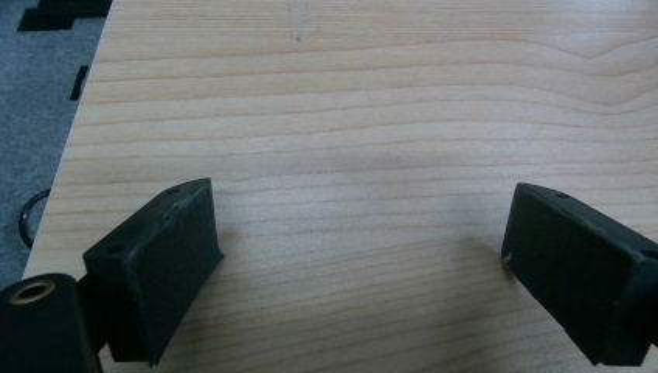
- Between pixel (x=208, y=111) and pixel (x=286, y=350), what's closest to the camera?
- Pixel (x=286, y=350).
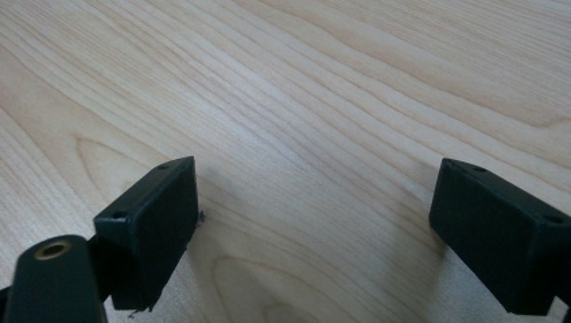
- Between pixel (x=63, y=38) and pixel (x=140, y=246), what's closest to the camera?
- Pixel (x=140, y=246).
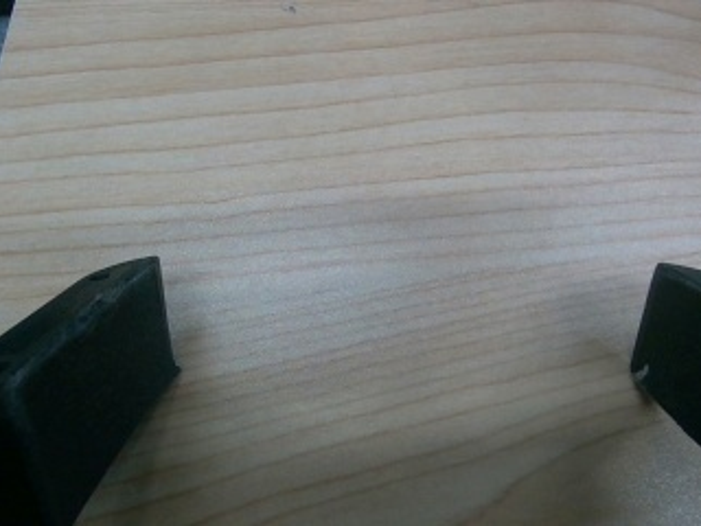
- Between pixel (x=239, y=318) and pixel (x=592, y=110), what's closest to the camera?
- Pixel (x=239, y=318).
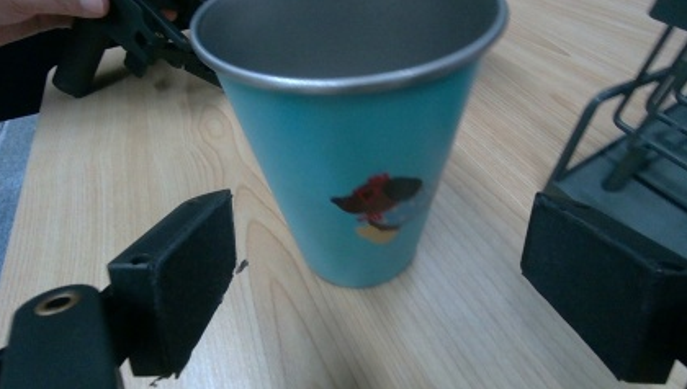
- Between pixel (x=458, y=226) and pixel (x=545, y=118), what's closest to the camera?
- Pixel (x=458, y=226).
